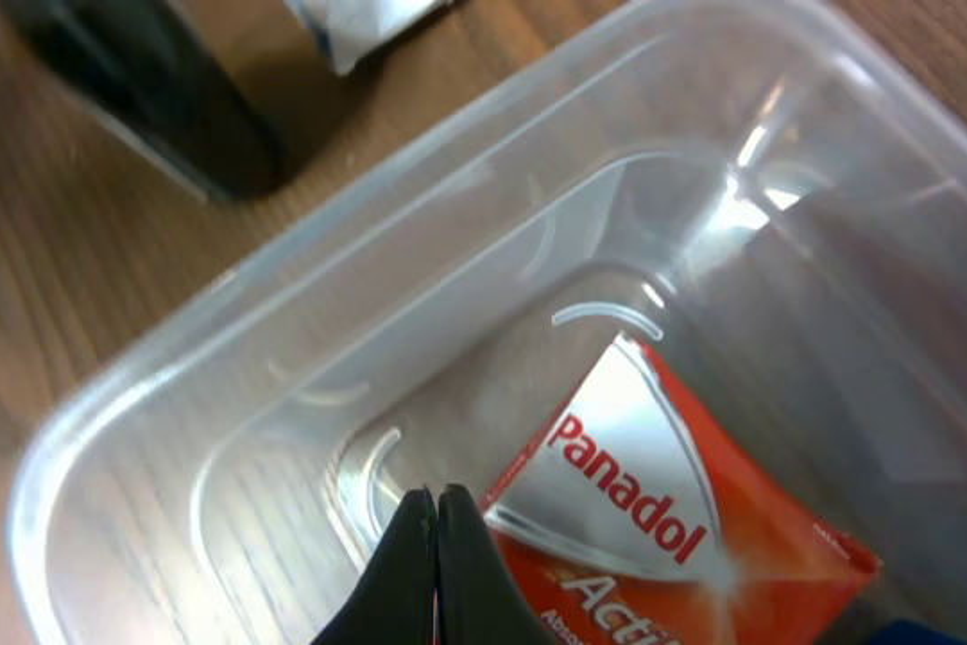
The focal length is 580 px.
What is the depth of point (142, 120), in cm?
13.8
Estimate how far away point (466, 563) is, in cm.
6.7
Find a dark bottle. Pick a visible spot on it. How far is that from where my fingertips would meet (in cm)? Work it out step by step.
Where the fingertips would meet: at (434, 533), depth ≈ 9.5 cm
Dark bottle: at (120, 45), depth ≈ 12.3 cm
Ahead = object depth - fingertip depth = 12.3 - 9.5 = 2.8 cm
Right of the fingertips ≈ -6.7 cm
Down from the fingertips ≈ -9.4 cm
Distance = √(ahead² + right² + down²) = √(2.8² + (-6.7)² + (-9.4)²) = 11.9 cm
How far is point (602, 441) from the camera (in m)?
0.136
